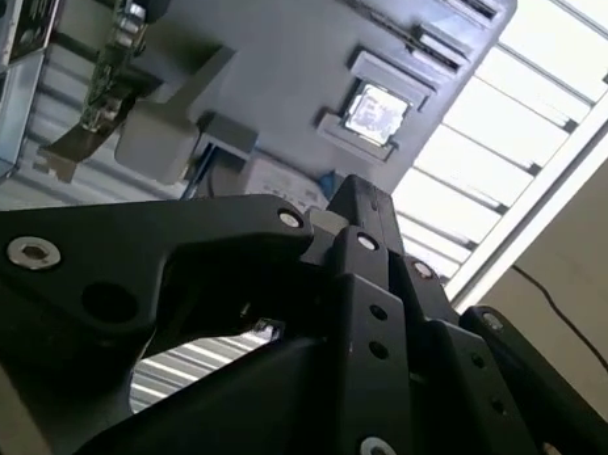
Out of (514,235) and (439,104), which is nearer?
(439,104)

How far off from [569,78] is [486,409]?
1.069ft

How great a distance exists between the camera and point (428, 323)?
10.0cm

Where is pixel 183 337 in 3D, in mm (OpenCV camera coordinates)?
(-22, 20, 99)

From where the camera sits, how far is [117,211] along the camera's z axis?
3.53 inches

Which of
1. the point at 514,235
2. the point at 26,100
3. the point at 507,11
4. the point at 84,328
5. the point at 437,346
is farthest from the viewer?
the point at 514,235

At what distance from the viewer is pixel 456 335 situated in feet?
0.312

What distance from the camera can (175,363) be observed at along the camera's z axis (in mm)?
501

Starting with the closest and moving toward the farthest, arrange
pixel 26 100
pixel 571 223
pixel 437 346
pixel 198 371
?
pixel 437 346
pixel 26 100
pixel 198 371
pixel 571 223

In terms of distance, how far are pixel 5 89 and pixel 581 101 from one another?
387 mm

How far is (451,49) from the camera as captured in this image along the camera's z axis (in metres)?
0.323

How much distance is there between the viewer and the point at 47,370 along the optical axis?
0.069m

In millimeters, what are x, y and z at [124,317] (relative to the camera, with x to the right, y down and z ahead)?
(-25, 13, 74)

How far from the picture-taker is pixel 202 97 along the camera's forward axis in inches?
11.02

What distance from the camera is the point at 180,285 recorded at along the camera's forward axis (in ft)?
0.309

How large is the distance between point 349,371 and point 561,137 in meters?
0.345

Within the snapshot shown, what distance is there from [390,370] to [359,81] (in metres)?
0.288

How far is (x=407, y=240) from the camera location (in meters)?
0.415

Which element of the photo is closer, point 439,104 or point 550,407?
point 550,407

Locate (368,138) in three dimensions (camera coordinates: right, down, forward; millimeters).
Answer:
(44, -61, 351)

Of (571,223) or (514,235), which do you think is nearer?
(514,235)

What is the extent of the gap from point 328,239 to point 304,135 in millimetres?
251
